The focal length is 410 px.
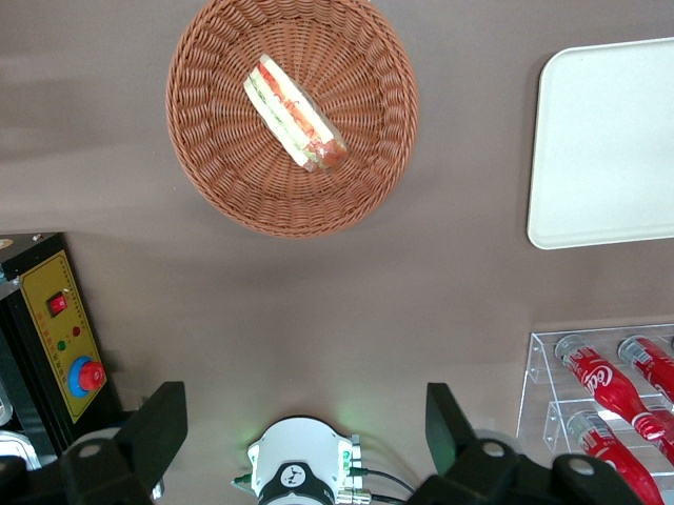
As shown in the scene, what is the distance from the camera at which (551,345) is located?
2.200ft

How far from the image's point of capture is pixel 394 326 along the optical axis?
65.2 cm

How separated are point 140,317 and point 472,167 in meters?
0.543

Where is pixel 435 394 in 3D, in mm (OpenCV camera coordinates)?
(32, 45, 136)

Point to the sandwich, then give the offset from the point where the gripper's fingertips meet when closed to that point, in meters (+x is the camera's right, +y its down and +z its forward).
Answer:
[295,114], offset (-0.035, -0.204, 0.266)

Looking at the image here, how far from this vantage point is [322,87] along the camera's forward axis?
49.5 cm

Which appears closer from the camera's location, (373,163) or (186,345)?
(373,163)

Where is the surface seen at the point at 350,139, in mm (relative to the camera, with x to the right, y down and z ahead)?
(13, -152, 522)

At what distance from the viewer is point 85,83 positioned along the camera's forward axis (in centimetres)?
50.3

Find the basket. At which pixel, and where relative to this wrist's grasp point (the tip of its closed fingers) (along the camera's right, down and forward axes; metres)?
(211, 158), offset (-0.152, -0.180, 0.356)

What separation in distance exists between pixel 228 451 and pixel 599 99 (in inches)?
32.08

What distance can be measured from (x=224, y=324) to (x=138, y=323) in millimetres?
136

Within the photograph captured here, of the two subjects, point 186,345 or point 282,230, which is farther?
point 186,345

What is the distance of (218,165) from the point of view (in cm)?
52.6

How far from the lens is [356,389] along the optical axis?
70.1 cm

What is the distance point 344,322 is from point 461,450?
1.770 feet

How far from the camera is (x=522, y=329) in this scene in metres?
0.661

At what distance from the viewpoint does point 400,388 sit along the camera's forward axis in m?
0.702

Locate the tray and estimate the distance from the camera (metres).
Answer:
(606, 147), 0.547 metres

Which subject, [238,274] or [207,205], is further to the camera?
[238,274]
